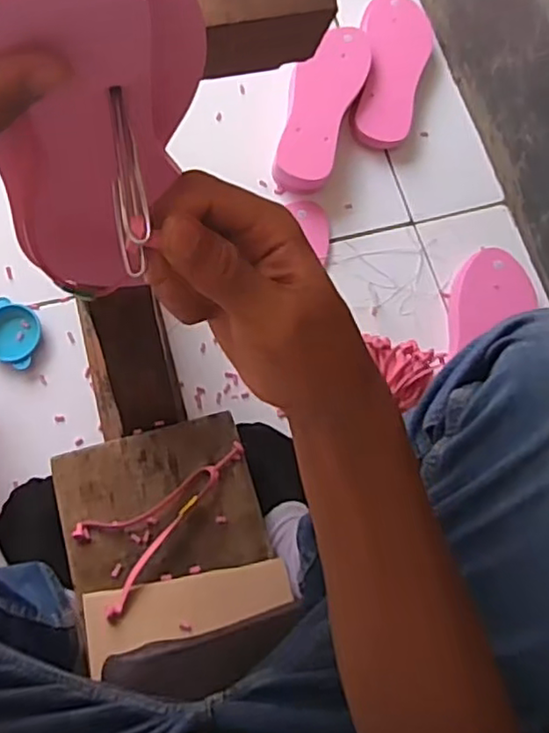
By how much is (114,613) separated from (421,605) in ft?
1.203

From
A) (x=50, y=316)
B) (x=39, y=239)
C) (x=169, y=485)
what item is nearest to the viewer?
(x=39, y=239)

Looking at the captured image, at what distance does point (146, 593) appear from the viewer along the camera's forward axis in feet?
2.070

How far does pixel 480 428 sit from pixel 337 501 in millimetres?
142

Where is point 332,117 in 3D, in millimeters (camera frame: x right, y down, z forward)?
(76, -330, 788)

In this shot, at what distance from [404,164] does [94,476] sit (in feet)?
1.889

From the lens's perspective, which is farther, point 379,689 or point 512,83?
point 512,83

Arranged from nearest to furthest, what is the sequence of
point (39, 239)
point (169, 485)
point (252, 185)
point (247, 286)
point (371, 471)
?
1. point (247, 286)
2. point (39, 239)
3. point (371, 471)
4. point (169, 485)
5. point (252, 185)

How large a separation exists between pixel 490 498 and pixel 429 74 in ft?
2.192

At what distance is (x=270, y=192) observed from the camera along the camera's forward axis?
821 mm

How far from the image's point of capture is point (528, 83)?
2.534ft

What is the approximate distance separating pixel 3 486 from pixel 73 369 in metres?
0.152

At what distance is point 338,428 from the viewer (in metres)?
0.290

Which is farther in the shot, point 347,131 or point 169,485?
point 347,131

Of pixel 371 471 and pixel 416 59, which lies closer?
pixel 371 471

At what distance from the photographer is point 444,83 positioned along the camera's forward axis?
0.872m

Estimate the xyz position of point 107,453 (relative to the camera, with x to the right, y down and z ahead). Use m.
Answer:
(-0.176, 0.085, 0.653)

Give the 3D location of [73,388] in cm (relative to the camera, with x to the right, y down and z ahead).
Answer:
(-24.7, 2.3, 74.4)

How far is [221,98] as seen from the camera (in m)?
0.826

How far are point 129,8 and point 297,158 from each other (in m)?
0.623

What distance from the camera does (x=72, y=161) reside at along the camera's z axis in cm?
23.5

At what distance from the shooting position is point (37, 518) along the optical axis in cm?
68.8

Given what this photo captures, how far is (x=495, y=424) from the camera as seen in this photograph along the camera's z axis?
41.6cm
